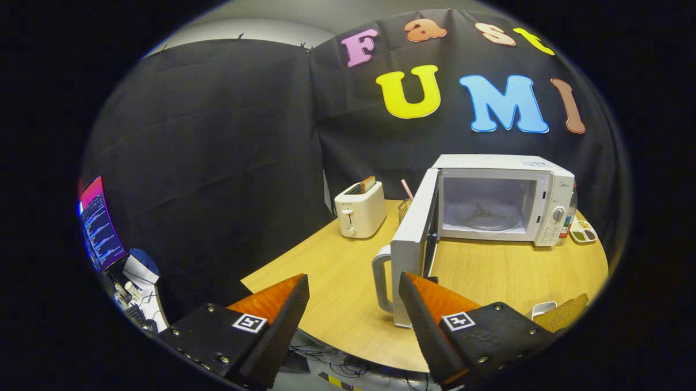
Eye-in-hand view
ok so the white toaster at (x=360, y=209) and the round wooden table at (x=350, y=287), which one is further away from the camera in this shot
The white toaster
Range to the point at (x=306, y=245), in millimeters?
Approx. 630 millimeters
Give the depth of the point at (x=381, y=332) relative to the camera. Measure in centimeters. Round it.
Approx. 27 centimeters
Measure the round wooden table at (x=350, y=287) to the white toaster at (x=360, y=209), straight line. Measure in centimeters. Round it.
Approx. 27 centimeters
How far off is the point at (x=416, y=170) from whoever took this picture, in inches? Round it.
Approx. 33 inches
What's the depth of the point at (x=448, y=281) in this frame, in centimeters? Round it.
Approx. 33 centimeters
